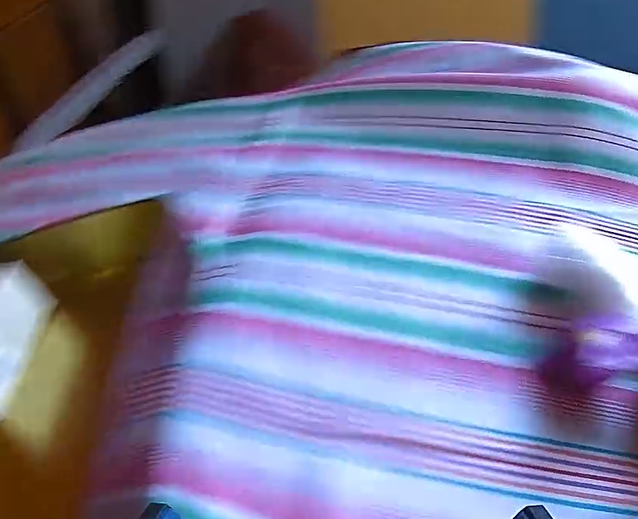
what depth is the tray seen at (x=36, y=424) at
Measure in millimeters. Use a full sentence.
The camera depth at the tray seen at (x=36, y=424) is 261 mm.
Looking at this photo, what's the depth of the point at (x=290, y=25)? Measure in millimeters. Use a full sentence.
From the viewpoint of this photo, the point at (x=290, y=25) is 867 mm away.
hey which is further back, the point at (x=404, y=190) or the point at (x=596, y=14)
Use a full sentence.
Of the point at (x=404, y=190) and the point at (x=596, y=14), the more distant from the viewpoint is the point at (x=596, y=14).
Am I right that the point at (x=283, y=99) is closer to the camera than the point at (x=134, y=279), or not?
nope
What is the distance between the camera and the point at (x=203, y=220)? Measure in millimeters. Use a full sentence.
The point at (x=203, y=220) has a depth from the camera of 369 mm.
How far is it from the point at (x=404, y=190) over to the tray seen at (x=36, y=424)? Measure in millimeters. Reply in plain English.
Straight-line distance, the point at (x=404, y=190) to the tray seen at (x=36, y=424): 301 mm.
How far from the point at (x=203, y=220) is the point at (x=134, y=279)? Measure in millimeters. Use a full sentence.
Going straight from the point at (x=134, y=279) to the point at (x=203, y=220) covers 71 mm.
